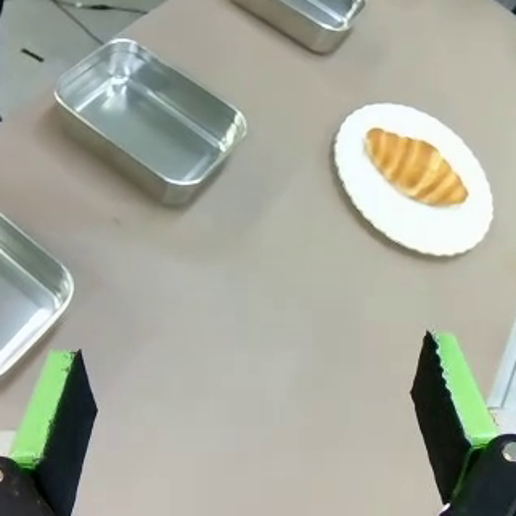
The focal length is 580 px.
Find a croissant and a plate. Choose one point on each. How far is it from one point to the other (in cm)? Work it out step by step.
Croissant: at (410, 163), depth ≈ 68.2 cm
Plate: at (431, 230), depth ≈ 65.7 cm
Difference across the image ≈ 8.3 cm
Depth difference = 68.2 - 65.7 = 2.5 cm
Straight-line distance = sqrt(difference across the image^2 + depth difference^2) = sqrt(8.3^2 + 2.5^2) = 8.7 cm
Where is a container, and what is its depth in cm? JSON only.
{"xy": [147, 118], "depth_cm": 64.4}
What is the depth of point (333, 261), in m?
0.613
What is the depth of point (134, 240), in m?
0.564
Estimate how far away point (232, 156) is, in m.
0.653
